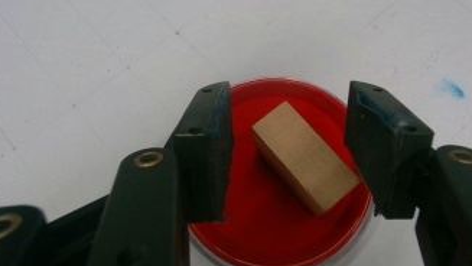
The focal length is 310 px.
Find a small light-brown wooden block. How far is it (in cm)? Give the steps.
Location: (303, 159)
Edges: (264, 117), (338, 198)
Size in the image = sqrt((338 - 264)**2 + (198 - 117)**2) = 110 px
Actual size ~ 3.4 cm
Depth = focal length * actual size / size in the image = 310 * 3.4 / 110 = 9.6 cm
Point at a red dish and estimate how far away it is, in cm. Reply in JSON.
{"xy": [273, 239], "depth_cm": 11.2}
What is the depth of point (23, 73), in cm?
15.2
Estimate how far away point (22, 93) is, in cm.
14.8
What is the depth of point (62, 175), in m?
0.134
